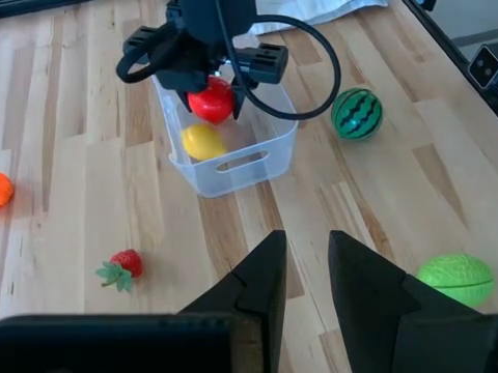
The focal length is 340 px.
From the image, the width of the striped green watermelon at pixel (x=357, y=114) is estimated at 6 cm.
The 3D distance between the tupperware at pixel (x=249, y=165) and the strawberry at pixel (x=120, y=266) comes to 17 cm.
